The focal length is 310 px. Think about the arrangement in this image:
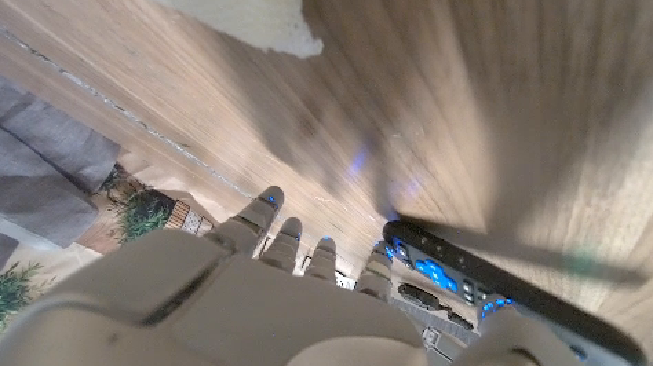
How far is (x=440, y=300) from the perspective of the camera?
1.535 ft

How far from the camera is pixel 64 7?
161 millimetres

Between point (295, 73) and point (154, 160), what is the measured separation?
18.06 inches

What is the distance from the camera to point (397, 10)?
7.4 centimetres

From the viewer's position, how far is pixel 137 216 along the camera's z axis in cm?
54.0

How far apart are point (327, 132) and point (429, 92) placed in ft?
0.200

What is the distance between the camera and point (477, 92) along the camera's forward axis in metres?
0.082

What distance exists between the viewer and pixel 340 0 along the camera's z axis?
0.260 ft

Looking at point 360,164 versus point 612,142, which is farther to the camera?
point 360,164

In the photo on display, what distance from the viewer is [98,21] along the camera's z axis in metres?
0.157

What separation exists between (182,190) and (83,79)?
357 mm

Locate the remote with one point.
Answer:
(521, 304)

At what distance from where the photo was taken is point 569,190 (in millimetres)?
98

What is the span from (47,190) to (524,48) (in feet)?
1.956

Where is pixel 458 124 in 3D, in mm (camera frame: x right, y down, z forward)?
(42, -17, 97)

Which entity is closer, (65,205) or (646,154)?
(646,154)

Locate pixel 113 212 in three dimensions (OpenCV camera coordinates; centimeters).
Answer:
(-33.7, 4.5, 51.5)

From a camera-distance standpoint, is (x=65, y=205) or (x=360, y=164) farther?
(x=65, y=205)
